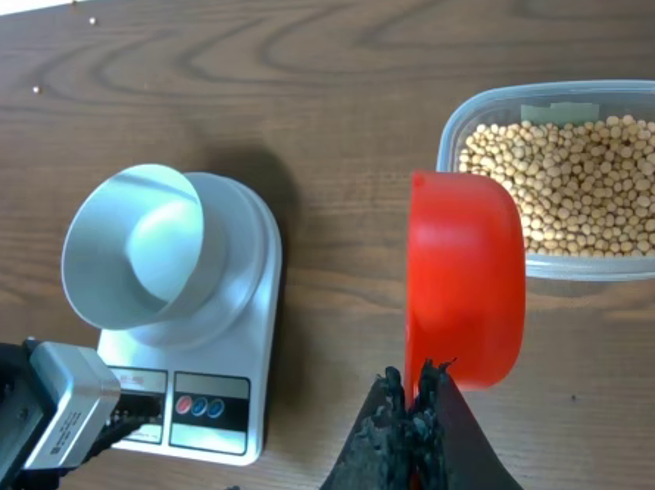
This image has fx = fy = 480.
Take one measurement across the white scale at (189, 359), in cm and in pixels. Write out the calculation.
Physical size ≈ 13.9 cm
Edges: (70, 301), (272, 323)
Size in the image = √((272 - 70)² + (323 - 301)²) = 203 px
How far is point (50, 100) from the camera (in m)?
0.517
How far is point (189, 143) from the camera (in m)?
0.451
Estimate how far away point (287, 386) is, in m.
0.364
